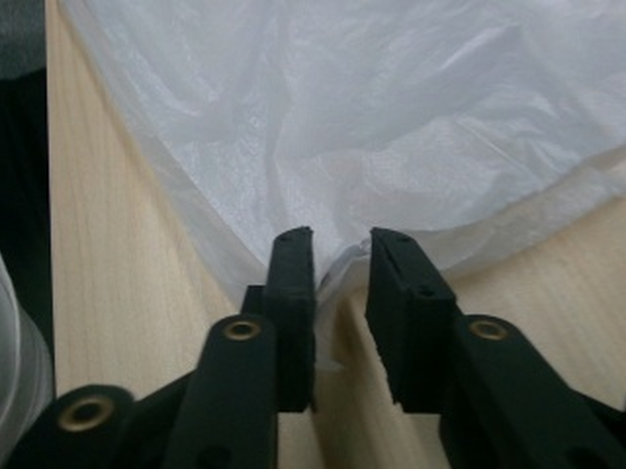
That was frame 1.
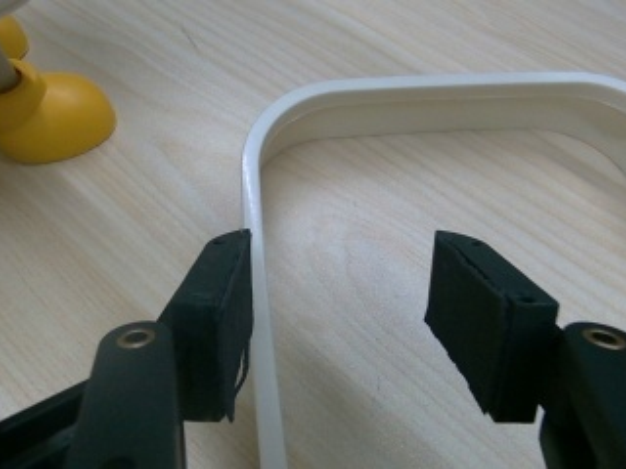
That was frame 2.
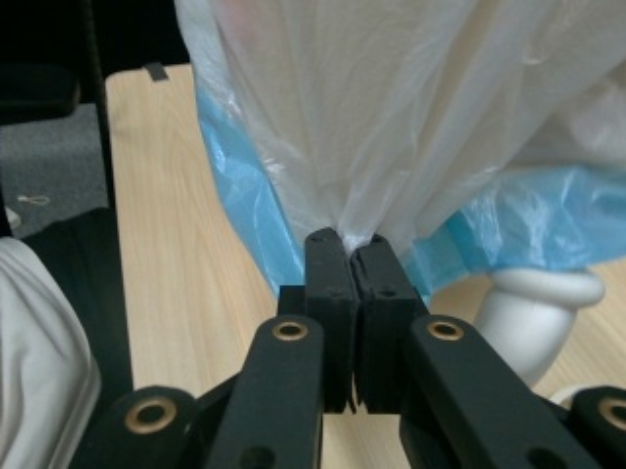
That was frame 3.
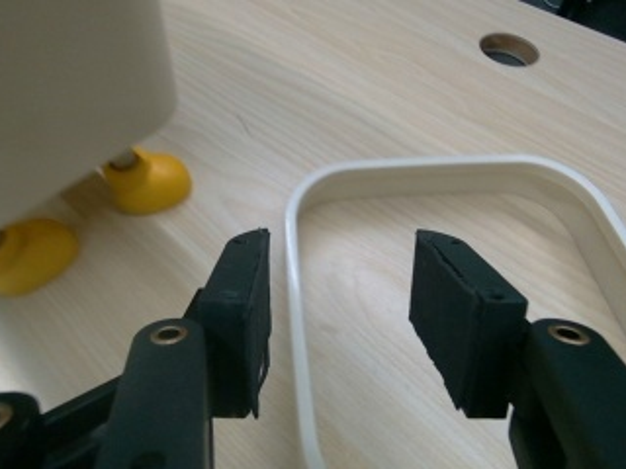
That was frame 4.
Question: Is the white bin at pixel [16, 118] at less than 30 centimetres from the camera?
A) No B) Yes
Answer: B) Yes

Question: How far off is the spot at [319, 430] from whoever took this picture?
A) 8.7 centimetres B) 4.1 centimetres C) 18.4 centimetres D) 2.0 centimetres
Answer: C) 18.4 centimetres

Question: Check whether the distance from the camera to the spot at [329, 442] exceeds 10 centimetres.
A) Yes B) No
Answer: A) Yes

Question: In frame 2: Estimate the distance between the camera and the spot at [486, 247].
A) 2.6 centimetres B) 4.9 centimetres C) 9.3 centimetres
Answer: C) 9.3 centimetres

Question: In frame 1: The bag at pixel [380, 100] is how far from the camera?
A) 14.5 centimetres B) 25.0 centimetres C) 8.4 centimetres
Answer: A) 14.5 centimetres

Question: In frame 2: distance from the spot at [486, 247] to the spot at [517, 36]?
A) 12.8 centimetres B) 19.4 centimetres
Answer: B) 19.4 centimetres

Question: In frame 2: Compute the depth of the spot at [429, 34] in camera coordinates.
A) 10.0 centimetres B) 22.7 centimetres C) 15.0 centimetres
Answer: B) 22.7 centimetres

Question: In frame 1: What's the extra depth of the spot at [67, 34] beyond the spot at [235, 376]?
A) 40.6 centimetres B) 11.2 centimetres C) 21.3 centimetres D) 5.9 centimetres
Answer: B) 11.2 centimetres

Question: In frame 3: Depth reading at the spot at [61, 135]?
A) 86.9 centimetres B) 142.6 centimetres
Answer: B) 142.6 centimetres

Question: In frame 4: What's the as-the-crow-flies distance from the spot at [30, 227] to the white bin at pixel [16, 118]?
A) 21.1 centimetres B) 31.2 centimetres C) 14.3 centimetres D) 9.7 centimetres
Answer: D) 9.7 centimetres

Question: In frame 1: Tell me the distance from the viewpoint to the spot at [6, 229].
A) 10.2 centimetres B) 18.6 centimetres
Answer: B) 18.6 centimetres

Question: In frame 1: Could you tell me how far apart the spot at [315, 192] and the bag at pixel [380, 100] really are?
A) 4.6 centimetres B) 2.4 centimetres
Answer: A) 4.6 centimetres

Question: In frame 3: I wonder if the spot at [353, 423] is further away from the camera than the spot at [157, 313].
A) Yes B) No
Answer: B) No

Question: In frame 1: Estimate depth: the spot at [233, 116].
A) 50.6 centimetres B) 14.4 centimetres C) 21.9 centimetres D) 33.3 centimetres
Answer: B) 14.4 centimetres

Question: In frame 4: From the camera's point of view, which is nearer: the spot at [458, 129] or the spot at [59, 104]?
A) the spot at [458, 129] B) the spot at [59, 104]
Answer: B) the spot at [59, 104]

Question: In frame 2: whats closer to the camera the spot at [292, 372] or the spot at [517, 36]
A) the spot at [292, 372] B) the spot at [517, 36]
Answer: A) the spot at [292, 372]

